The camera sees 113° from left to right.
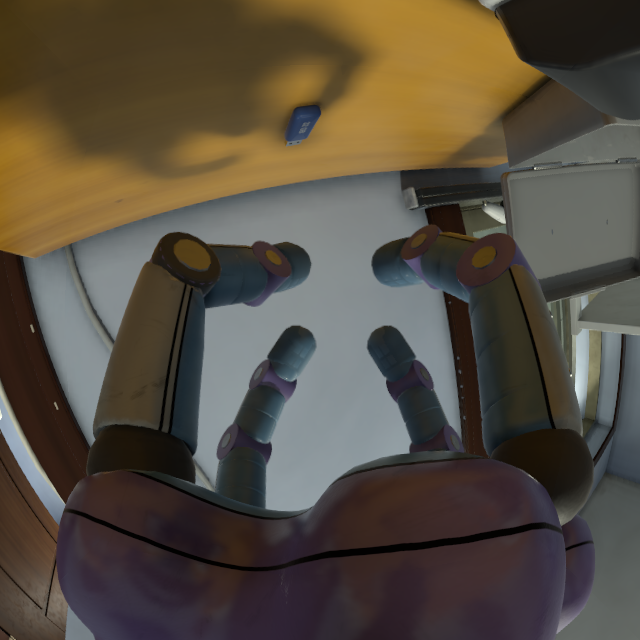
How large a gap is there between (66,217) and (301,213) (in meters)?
0.290

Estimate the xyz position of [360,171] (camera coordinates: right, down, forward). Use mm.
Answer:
(56, -204, 412)

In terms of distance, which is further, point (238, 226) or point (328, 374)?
point (328, 374)

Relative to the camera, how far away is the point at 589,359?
1.375 meters

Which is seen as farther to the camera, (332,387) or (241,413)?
(332,387)

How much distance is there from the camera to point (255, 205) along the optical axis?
15.43 inches

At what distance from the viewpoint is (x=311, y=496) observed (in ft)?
1.510

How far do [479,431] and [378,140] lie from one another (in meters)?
0.590

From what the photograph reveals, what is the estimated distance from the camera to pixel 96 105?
0.321ft

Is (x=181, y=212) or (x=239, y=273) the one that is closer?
(x=239, y=273)

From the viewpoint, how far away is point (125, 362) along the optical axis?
2.34 inches

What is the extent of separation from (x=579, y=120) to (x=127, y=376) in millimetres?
270

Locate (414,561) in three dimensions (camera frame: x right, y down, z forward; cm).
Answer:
(0.8, 2.1, 2.2)

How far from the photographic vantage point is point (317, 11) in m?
0.086

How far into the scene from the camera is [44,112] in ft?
0.266

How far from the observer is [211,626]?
1.17 inches

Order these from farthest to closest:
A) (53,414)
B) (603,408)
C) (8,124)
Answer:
(603,408)
(53,414)
(8,124)

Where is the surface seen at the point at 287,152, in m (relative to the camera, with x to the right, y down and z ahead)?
(-0.029, -0.149, 0.263)

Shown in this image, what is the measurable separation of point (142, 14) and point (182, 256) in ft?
0.285

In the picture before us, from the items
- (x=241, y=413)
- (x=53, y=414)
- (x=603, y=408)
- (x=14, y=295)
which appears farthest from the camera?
(x=603, y=408)

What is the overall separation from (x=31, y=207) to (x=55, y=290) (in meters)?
0.183

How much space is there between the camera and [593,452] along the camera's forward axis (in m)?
1.208

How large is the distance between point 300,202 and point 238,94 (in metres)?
0.280
